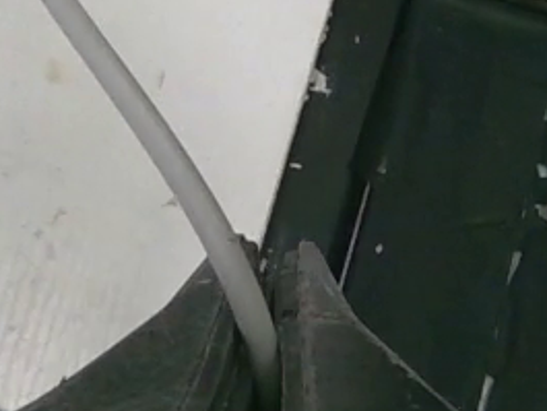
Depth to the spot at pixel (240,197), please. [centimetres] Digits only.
35.3
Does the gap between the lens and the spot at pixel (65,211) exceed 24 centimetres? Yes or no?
Yes
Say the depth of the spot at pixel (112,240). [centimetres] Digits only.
34.6
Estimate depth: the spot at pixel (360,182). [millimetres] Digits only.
359
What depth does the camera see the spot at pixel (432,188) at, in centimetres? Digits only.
35.8
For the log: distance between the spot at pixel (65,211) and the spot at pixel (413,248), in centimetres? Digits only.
13.6
